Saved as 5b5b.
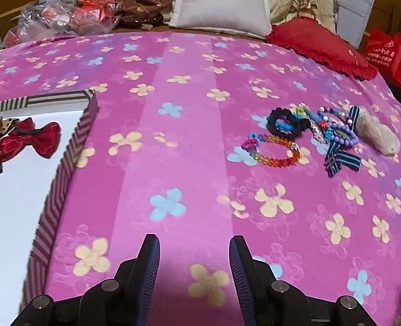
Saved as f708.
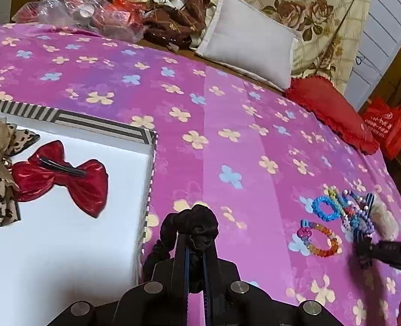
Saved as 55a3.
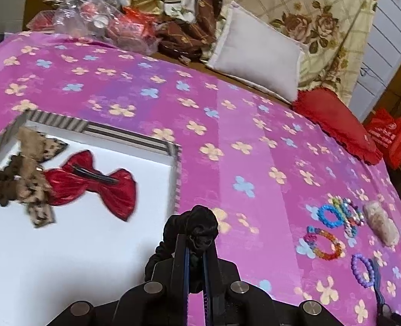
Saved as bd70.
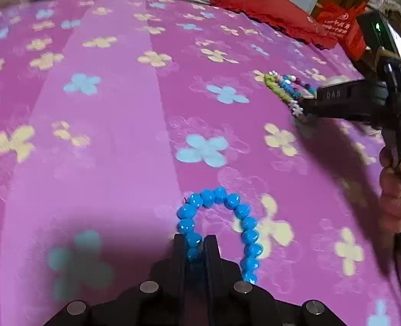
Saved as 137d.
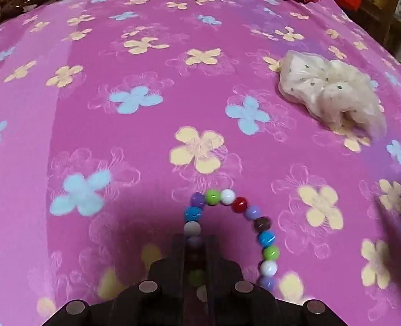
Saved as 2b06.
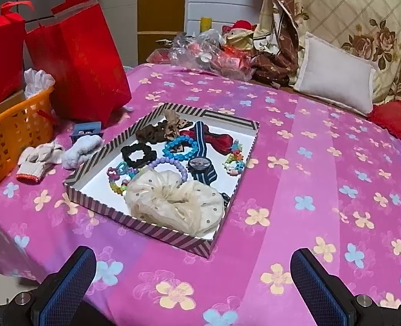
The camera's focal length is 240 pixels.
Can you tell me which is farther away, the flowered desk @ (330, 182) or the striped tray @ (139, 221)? the flowered desk
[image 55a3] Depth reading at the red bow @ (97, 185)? 23.4 centimetres
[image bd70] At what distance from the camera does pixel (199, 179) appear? 16.0 centimetres
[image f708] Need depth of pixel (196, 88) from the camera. 49.2 centimetres
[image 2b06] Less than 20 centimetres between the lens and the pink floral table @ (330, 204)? nope
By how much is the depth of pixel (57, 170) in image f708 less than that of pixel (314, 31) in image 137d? 14.2 centimetres
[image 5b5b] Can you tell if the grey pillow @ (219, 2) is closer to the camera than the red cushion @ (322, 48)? nope
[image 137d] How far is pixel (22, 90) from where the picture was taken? 19.2 centimetres
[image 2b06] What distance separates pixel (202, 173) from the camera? 37.2 centimetres
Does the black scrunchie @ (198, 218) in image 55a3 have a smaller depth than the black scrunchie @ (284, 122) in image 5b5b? yep
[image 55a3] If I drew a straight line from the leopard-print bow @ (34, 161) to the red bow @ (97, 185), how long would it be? 7.5 centimetres
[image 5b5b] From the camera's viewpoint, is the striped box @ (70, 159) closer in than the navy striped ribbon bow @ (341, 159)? yep
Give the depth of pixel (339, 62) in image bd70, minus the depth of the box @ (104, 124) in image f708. 31.4 centimetres
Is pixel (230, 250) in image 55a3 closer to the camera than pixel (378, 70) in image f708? yep
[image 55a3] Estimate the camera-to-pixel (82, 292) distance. 15.9 centimetres
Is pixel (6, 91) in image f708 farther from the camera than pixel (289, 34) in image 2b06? nope
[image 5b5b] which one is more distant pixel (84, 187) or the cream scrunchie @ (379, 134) the cream scrunchie @ (379, 134)
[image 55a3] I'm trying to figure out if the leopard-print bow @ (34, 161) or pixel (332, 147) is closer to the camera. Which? the leopard-print bow @ (34, 161)
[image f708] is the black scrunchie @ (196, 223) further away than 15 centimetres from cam nope
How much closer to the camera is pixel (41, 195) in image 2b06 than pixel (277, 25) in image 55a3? 60.8 centimetres
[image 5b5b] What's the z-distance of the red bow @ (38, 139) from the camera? 25.9 centimetres
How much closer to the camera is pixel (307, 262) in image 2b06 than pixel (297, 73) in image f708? 89.3 centimetres
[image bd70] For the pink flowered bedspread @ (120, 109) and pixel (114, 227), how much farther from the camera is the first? 6.2 centimetres
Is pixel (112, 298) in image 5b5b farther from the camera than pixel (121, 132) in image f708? nope
